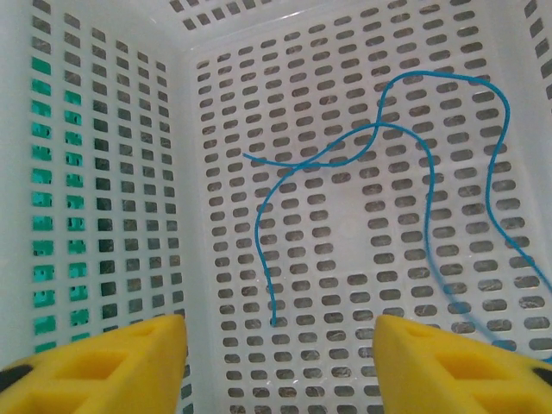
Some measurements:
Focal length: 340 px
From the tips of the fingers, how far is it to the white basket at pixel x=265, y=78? 165 mm
